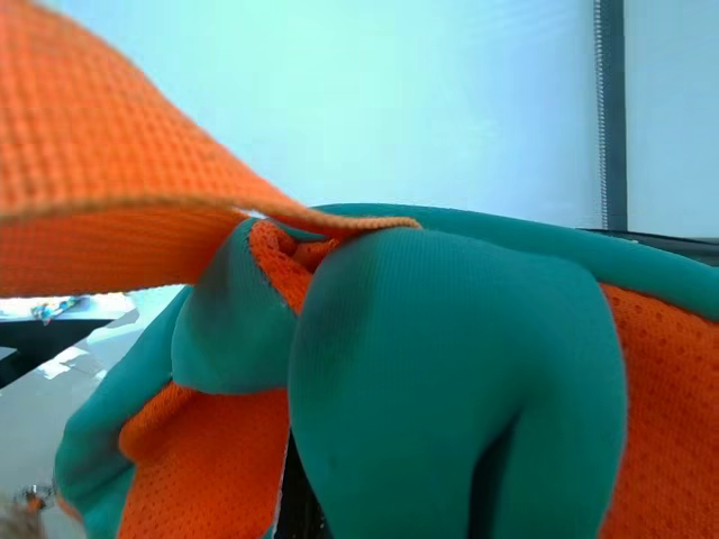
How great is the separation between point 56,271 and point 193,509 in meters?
0.066

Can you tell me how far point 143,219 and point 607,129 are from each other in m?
0.786

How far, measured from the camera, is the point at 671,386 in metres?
0.071

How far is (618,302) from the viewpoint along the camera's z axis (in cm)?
7.1

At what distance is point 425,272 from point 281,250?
2.5cm

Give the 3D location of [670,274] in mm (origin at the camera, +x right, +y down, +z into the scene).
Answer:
(52, 1, 72)

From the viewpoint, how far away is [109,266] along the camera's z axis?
2.97 inches

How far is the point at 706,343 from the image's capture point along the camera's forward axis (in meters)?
0.068

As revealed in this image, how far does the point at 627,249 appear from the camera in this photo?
2.94 inches

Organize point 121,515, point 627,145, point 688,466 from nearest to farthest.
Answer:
point 688,466, point 121,515, point 627,145

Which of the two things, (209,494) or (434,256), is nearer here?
(434,256)

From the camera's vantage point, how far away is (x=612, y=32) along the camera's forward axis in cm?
65.7

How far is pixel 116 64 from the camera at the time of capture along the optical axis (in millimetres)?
52

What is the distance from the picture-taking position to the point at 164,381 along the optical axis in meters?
0.099

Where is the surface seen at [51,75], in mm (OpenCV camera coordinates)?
(-32, -20, 46)

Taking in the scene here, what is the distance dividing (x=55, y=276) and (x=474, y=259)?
0.223 ft

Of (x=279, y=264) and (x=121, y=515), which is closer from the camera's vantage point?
(x=279, y=264)

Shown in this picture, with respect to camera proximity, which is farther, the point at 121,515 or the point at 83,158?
the point at 121,515

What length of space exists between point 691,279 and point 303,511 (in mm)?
71

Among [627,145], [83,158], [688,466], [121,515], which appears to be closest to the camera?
[83,158]

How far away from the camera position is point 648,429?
72 mm

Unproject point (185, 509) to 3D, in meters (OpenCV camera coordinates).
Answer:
(-0.040, 0.057, 0.105)

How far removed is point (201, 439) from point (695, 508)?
0.324 ft
